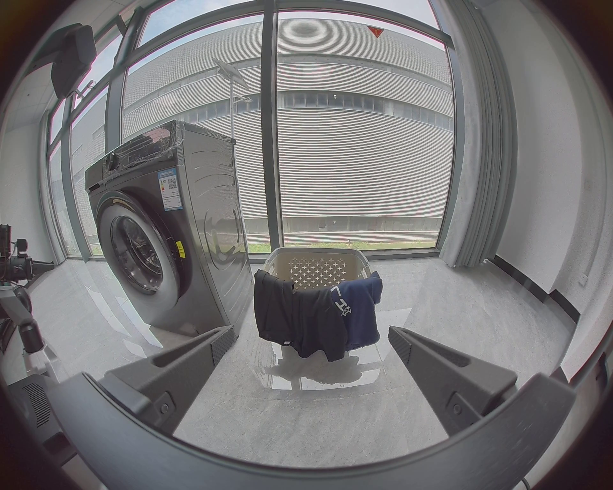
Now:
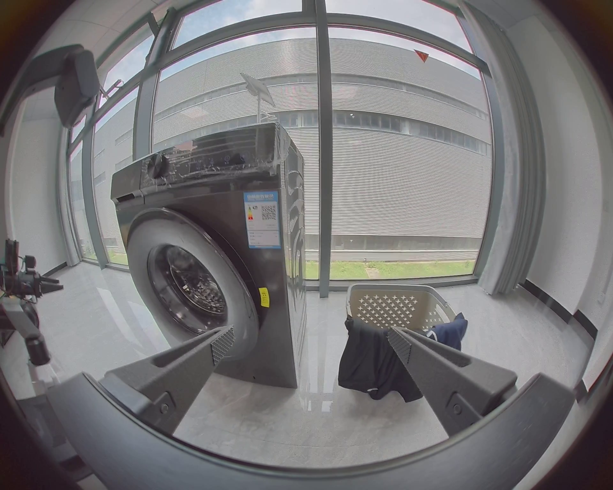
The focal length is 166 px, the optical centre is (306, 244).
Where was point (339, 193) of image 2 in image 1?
[287, 169]
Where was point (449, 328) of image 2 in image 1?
[354, 284]
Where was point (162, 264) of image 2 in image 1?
[121, 232]
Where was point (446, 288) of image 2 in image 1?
[404, 260]
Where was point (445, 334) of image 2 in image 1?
[350, 290]
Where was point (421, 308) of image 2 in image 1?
[352, 271]
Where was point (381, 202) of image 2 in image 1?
[328, 176]
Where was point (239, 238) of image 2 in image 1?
[159, 204]
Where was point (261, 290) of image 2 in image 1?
[178, 244]
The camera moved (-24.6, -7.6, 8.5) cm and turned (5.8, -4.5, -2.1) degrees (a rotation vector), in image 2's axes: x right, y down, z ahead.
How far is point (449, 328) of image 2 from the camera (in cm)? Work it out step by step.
Same point in image 1: (354, 284)
Lens distortion: too large to triangulate
Estimated depth ~ 36.2 cm
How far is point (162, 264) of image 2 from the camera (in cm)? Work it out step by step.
Same point in image 1: (121, 232)
Lens distortion: too large to triangulate
Estimated depth ~ 41.9 cm
